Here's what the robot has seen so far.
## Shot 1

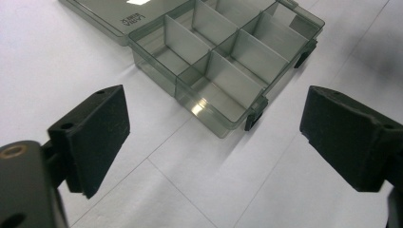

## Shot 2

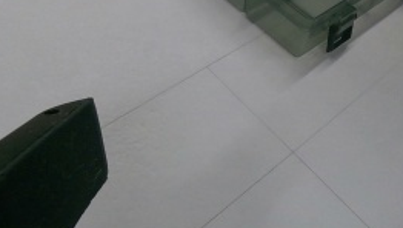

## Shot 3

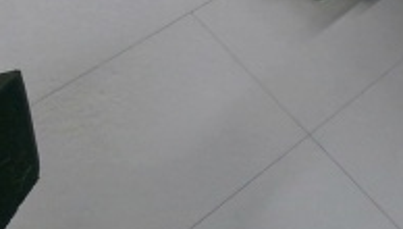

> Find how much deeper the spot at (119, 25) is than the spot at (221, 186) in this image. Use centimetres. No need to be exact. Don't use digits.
four centimetres
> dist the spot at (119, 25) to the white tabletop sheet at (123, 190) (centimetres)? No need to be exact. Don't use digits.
nine centimetres
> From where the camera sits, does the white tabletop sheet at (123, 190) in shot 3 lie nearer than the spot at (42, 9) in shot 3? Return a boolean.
true
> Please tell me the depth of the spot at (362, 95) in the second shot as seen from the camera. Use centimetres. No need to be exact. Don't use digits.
twenty-four centimetres
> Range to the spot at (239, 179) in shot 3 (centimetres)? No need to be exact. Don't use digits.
twenty centimetres
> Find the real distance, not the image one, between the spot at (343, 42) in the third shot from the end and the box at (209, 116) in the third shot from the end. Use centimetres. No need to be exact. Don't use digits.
twenty-seven centimetres
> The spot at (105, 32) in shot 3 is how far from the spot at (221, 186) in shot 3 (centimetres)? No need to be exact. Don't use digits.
ten centimetres
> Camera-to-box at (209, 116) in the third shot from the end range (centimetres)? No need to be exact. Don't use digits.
nineteen centimetres
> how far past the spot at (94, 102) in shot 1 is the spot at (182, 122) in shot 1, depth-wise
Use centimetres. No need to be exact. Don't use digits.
thirteen centimetres
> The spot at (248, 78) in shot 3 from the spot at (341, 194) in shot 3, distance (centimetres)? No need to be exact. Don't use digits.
seven centimetres
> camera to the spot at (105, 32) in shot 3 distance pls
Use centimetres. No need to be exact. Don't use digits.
twenty-four centimetres
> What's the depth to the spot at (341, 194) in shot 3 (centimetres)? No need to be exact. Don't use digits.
twenty centimetres
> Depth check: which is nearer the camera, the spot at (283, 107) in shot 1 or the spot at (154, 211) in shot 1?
the spot at (154, 211) in shot 1
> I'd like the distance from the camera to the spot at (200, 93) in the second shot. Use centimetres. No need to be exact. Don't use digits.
twenty-five centimetres
